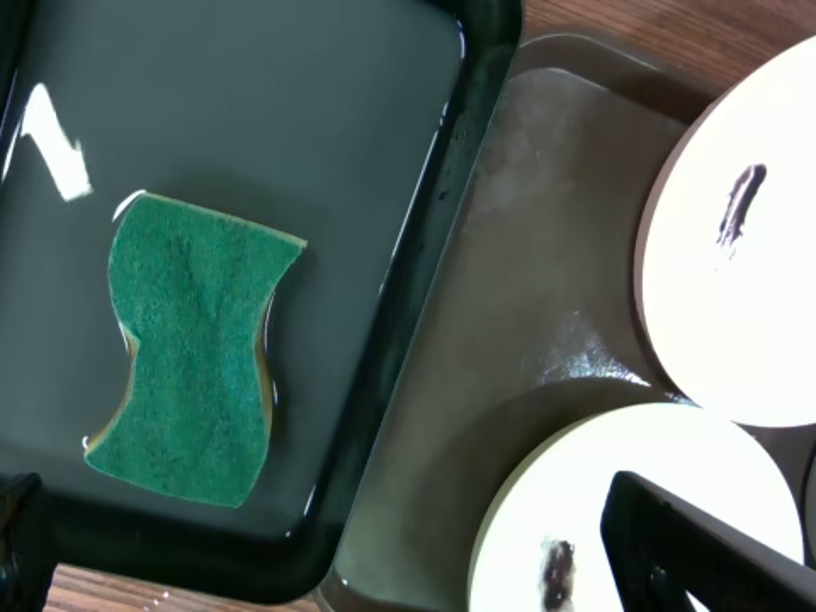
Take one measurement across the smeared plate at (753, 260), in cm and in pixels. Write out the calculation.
Actual size ≈ 16.6 cm
Edges: (753, 73), (753, 424)
Size in pixels = 424 − 73 = 351 px
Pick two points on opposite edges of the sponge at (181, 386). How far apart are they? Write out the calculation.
Actual size ≈ 11.5 cm
Edges: (162, 493), (214, 212)
Size in pixels = √((214 − 162)² + (493 − 212)²) = 286 px
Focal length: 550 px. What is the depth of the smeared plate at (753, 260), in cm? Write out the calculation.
Depth = focal length × actual size ÷ size in pixels = 550 × 16.6 ÷ 351 = 26.0 cm
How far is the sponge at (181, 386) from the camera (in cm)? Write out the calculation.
Depth = focal length × actual size ÷ size in pixels = 550 × 11.5 ÷ 286 = 22.1 cm
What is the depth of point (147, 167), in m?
0.23
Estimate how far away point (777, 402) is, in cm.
27.5
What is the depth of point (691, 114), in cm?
25.7
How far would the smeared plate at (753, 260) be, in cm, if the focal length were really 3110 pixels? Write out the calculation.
Depth = focal length × actual size ÷ size in pixels = 3110 × 16.6 ÷ 351 = 147.1 cm
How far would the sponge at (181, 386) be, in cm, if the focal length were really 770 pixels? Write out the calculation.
Depth = focal length × actual size ÷ size in pixels = 770 × 11.5 ÷ 286 = 31.0 cm
